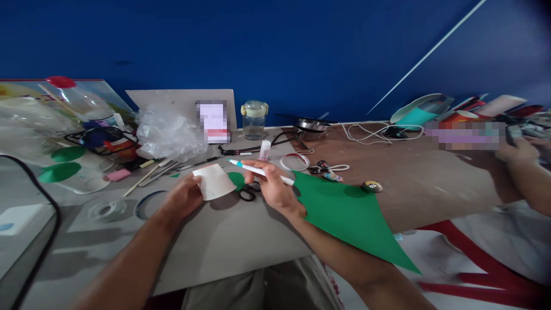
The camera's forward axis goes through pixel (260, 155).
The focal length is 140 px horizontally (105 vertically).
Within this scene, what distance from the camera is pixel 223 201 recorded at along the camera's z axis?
320 mm

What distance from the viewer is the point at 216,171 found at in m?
0.259

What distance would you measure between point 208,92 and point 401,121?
84.5cm

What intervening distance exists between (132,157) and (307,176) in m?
0.485

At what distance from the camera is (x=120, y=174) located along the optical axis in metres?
0.339

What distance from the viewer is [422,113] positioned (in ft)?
1.899

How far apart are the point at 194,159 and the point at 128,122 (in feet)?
0.777

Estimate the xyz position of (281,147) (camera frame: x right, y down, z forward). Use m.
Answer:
(0.072, -0.036, 0.471)

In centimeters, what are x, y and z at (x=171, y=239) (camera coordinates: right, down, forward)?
(-15.6, 19.7, 24.1)

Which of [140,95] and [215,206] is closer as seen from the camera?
[215,206]

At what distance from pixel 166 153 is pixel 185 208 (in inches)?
7.06

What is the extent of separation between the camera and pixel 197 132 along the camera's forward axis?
0.387 metres

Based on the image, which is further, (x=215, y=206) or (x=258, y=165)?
(x=215, y=206)

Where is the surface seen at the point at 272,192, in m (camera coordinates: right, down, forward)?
(0.018, 0.074, 0.206)

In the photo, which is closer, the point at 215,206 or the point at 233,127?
the point at 215,206

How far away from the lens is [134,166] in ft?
1.210

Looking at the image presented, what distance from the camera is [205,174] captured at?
252mm

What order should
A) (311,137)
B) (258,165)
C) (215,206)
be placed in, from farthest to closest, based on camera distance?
(311,137) → (215,206) → (258,165)

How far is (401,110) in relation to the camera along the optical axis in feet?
1.992

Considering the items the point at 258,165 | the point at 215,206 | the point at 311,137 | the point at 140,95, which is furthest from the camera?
the point at 311,137

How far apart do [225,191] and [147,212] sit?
19.4 cm

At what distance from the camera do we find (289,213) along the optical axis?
225 millimetres

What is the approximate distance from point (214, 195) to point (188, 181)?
55mm
